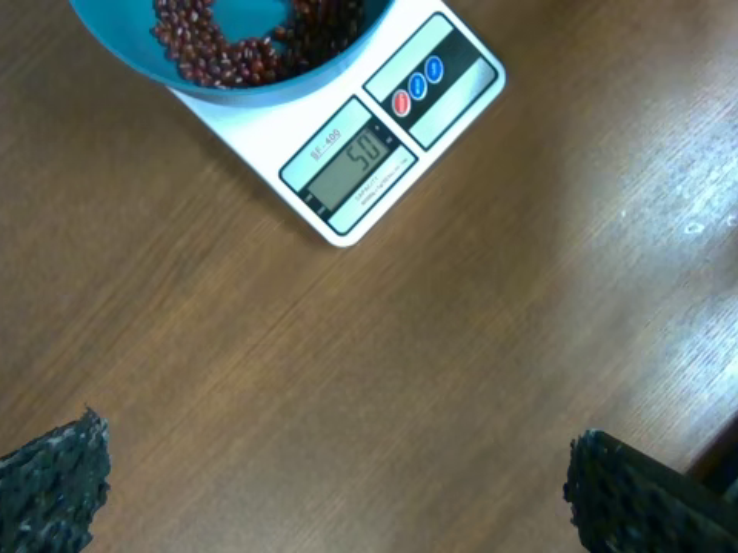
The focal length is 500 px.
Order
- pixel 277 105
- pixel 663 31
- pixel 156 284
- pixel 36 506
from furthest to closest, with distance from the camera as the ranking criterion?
pixel 663 31
pixel 156 284
pixel 277 105
pixel 36 506

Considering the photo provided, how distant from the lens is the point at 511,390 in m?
0.318

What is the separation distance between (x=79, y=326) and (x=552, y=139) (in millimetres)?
327

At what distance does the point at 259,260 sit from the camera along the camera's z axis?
31.5cm

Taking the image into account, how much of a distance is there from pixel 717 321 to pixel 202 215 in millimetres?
337

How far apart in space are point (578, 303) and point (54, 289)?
335 millimetres

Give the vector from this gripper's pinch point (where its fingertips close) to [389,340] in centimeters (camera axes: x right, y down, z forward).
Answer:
(1.8, 0.6, 22.1)

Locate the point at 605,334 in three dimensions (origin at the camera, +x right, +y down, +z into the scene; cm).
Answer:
(14.9, 3.7, 32.3)

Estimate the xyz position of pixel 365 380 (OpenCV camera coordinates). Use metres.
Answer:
(-0.003, 0.065, 0.314)

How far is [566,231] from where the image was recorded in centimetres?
32.5

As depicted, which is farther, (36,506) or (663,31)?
(663,31)

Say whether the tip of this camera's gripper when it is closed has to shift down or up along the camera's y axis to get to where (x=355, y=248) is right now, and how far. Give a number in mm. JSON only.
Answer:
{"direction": "up", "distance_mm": 52}

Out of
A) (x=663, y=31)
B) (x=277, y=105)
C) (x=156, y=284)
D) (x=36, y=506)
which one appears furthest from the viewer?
(x=663, y=31)

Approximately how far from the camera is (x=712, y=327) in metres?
0.326

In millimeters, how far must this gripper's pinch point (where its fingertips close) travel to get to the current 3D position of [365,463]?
232

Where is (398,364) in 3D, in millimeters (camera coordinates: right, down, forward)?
(18, 56, 316)

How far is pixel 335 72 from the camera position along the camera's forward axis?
24.4 centimetres

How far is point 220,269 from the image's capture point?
31.4cm

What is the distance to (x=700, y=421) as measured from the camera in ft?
1.060

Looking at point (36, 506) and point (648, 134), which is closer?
point (36, 506)

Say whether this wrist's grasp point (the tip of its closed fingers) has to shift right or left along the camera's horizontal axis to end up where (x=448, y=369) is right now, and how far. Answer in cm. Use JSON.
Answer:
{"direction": "right", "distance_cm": 5.5}

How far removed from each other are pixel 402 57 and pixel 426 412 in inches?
8.63

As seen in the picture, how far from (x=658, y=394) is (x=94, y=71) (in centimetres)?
41.9

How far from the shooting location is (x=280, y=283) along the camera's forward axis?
0.315 meters

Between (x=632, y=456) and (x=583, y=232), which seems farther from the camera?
(x=583, y=232)

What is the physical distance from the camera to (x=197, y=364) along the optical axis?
31.0 cm

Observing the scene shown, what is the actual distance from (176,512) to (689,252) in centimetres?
36.6
